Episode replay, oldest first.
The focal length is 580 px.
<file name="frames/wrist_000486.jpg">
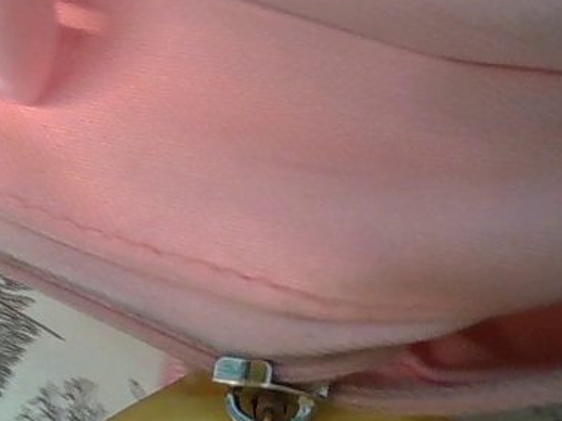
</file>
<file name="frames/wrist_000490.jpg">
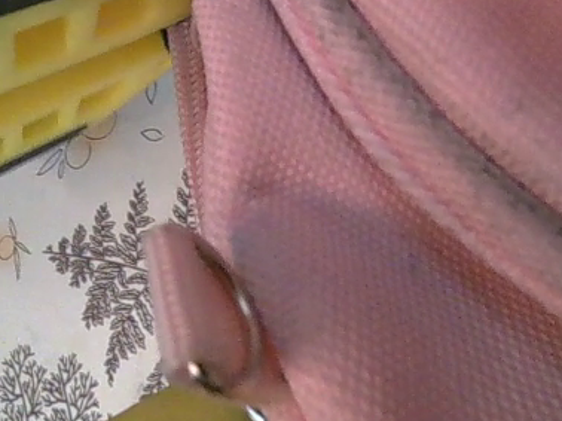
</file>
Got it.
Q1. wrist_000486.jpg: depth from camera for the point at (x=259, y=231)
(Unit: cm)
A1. 6.5

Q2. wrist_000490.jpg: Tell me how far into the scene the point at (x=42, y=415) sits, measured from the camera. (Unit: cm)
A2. 14.2

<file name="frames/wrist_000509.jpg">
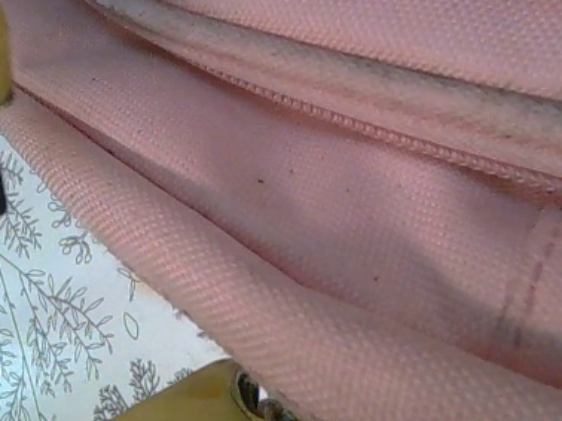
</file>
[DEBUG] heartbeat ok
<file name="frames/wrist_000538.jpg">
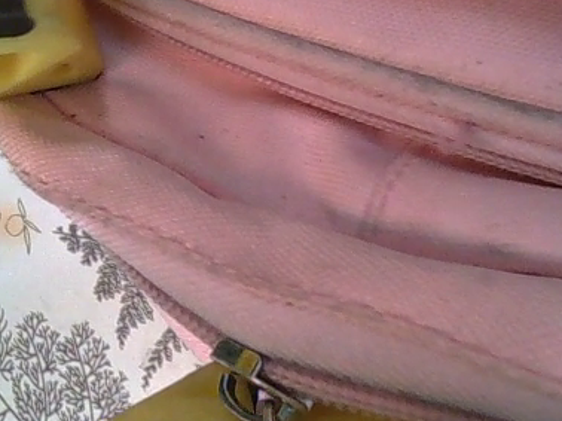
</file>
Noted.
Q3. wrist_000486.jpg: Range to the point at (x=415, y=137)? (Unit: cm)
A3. 6.1

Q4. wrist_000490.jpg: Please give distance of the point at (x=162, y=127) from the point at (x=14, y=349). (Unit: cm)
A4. 6.9

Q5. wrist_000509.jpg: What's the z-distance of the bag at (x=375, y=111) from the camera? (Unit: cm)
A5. 7.3

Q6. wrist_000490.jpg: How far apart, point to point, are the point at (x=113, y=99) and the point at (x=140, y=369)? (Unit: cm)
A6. 6.4

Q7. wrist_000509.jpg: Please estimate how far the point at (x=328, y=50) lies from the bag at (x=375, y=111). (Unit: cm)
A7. 1.0

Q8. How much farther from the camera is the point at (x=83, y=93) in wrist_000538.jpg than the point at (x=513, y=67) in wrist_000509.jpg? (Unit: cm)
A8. 3.0

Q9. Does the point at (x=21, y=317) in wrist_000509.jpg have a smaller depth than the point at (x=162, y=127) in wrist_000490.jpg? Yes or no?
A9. No

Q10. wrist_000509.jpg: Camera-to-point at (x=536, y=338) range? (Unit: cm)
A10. 6.3

